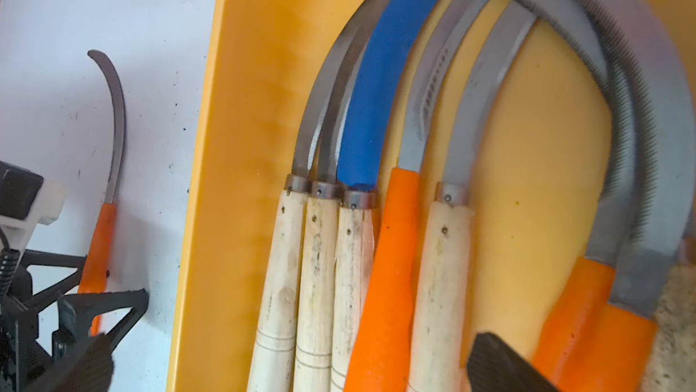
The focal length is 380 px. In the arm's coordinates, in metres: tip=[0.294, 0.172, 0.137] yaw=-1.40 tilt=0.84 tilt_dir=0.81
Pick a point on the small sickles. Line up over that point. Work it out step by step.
Small sickles: at (437, 271)
Where the gripper would land: (416, 291)
Offset right in the image: about 0.011 m
Offset up in the image: about 0.009 m
Image right, in the arm's axes = (cos(yaw), sin(yaw)) = (cos(-1.40), sin(-1.40)) = (0.170, -0.985)
Image up, in the arm's axes = (-sin(yaw), cos(yaw)) = (0.985, 0.170)
Move = offset right * image right + offset up * image up = 0.011 * (0.170, -0.985) + 0.009 * (0.985, 0.170) = (0.011, -0.009) m
Target = tip + move = (0.294, 0.172) + (0.011, -0.009) = (0.305, 0.163) m
Distance to move = sqrt(0.011^2 + (-0.009)^2) = 0.014 m
Lined up to begin with (within 0.02 m)? 0.014 < 0.02, so yes
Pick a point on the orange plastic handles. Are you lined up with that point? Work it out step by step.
Orange plastic handles: at (380, 328)
Where the gripper would land: (416, 291)
Offset right in the image: about -0.017 m
Offset up in the image: about -0.017 m
Image right, in the arm's axes = (cos(yaw), sin(yaw)) = (cos(-1.40), sin(-1.40)) = (0.170, -0.985)
Image up, in the arm's axes = (-sin(yaw), cos(yaw)) = (0.985, 0.170)
Move = offset right * image right + offset up * image up = -0.017 * (0.170, -0.985) + (-0.017) * (0.985, 0.170) = (-0.020, 0.014) m
Target = tip + move = (0.294, 0.172) + (-0.020, 0.014) = (0.274, 0.186) m
Distance to move = sqrt((-0.020)^2 + 0.014^2) = 0.024 m
Lined up (within 0.02 m)? 0.024 >= 0.02, so no
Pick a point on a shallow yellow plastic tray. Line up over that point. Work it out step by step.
Shallow yellow plastic tray: at (257, 47)
Where the gripper would land: (416, 291)
Offset right in the image: about -0.081 m
Offset up in the image: about 0.124 m
Image right, in the arm's axes = (cos(yaw), sin(yaw)) = (cos(-1.40), sin(-1.40)) = (0.170, -0.985)
Image up, in the arm's axes = (-sin(yaw), cos(yaw)) = (0.985, 0.170)
Move = offset right * image right + offset up * image up = -0.081 * (0.170, -0.985) + 0.124 * (0.985, 0.170) = (0.108, 0.101) m
Target = tip + move = (0.294, 0.172) + (0.108, 0.101) = (0.402, 0.273) m
Distance to move = sqrt(0.108^2 + 0.101^2) = 0.148 m
Lined up to begin with (within 0.02 m)? 0.148 >= 0.02, so no
